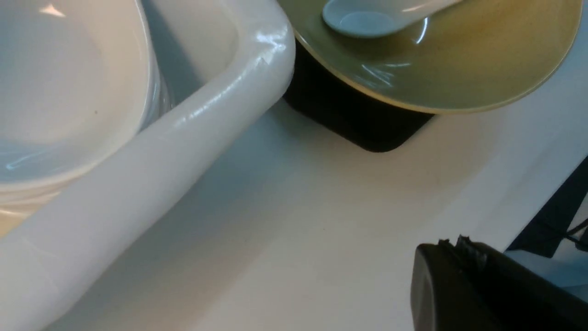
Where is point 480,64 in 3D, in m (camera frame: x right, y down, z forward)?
(0.132, -0.076, 0.298)

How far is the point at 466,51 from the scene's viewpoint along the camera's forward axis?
1.034ft

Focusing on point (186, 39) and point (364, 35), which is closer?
point (186, 39)

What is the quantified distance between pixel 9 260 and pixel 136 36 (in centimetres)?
13.2

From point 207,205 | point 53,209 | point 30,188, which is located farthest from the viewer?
point 207,205

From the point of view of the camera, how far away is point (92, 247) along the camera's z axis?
132 mm

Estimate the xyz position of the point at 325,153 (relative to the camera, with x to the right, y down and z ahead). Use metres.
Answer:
(0.022, -0.013, 0.313)

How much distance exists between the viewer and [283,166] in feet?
1.006

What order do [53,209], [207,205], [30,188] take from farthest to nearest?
[207,205] > [30,188] > [53,209]

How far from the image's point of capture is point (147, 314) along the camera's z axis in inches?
10.77

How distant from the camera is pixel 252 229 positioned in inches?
11.60

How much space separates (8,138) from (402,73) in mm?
261

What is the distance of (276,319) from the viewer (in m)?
0.285

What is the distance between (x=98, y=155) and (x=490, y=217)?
27.8 cm

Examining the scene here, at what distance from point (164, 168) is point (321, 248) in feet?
0.580

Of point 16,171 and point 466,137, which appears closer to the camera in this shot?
point 16,171

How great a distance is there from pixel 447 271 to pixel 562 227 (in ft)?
1.645

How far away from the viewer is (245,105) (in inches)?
6.33

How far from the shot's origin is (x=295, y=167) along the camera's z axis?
1.010ft

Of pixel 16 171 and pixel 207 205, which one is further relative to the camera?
pixel 207 205

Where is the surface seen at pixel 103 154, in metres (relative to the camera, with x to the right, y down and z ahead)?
(-0.091, -0.008, 0.197)

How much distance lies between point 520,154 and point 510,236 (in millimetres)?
68

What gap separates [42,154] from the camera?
8.31 inches
